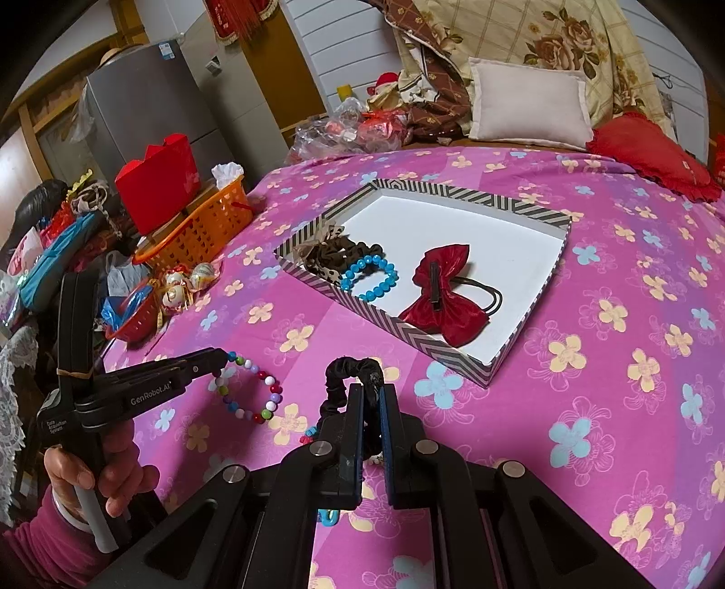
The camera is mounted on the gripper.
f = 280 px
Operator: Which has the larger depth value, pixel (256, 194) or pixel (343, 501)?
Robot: The more distant is pixel (256, 194).
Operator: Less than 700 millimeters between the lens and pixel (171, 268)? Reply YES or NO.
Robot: YES
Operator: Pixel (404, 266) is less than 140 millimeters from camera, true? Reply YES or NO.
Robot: NO
